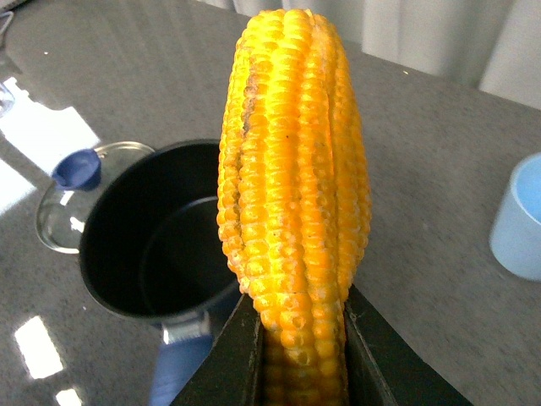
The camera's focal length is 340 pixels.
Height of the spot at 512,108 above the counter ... 0.0 centimetres
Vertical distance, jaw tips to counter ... 20.1 centimetres
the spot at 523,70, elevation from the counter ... 4.1 centimetres
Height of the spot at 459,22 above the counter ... 6.7 centimetres
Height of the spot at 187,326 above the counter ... 8.5 centimetres
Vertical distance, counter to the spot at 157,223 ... 2.1 centimetres
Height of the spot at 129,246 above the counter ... 3.3 centimetres
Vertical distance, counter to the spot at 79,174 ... 4.8 centimetres
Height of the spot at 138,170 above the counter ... 8.4 centimetres
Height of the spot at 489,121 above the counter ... 0.0 centimetres
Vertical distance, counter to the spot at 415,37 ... 4.6 centimetres
